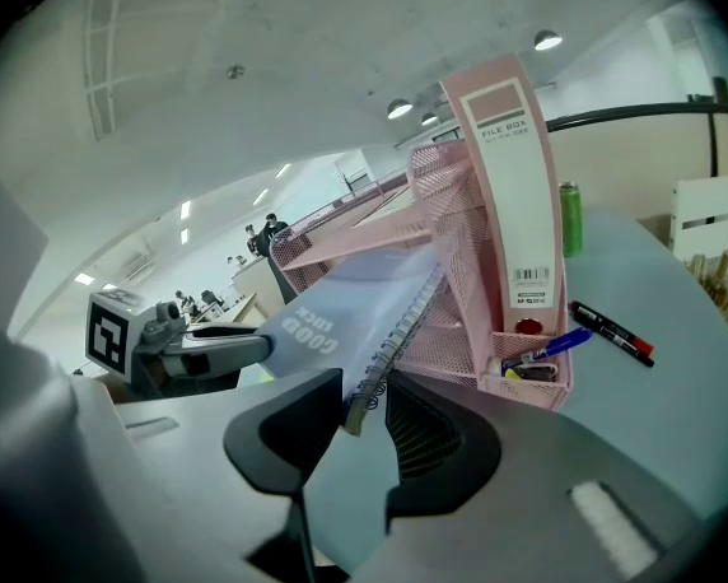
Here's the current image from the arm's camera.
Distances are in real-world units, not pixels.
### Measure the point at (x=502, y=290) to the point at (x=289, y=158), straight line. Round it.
3.7 metres.

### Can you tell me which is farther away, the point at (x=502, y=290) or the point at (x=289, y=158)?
The point at (x=289, y=158).

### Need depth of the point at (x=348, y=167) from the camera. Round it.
4.7 metres.

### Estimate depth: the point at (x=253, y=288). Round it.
1.8 metres.

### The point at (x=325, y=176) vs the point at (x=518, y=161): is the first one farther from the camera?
Yep.

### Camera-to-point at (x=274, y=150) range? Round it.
2.4 metres.

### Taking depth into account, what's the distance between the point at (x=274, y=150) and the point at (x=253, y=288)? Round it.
2.3 metres.

